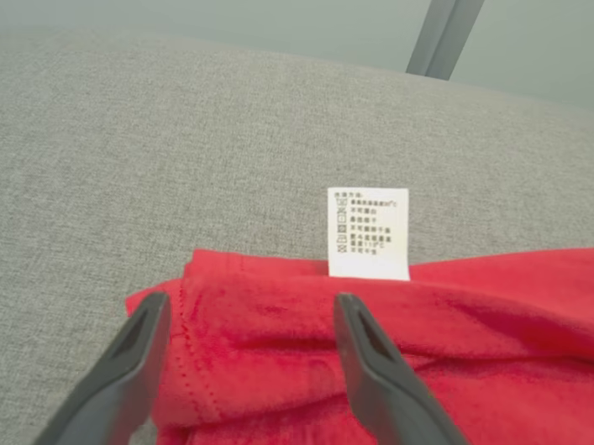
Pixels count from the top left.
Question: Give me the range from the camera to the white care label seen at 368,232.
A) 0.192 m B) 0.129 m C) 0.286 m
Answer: B

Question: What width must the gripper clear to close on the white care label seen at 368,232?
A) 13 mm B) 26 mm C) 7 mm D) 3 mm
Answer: B

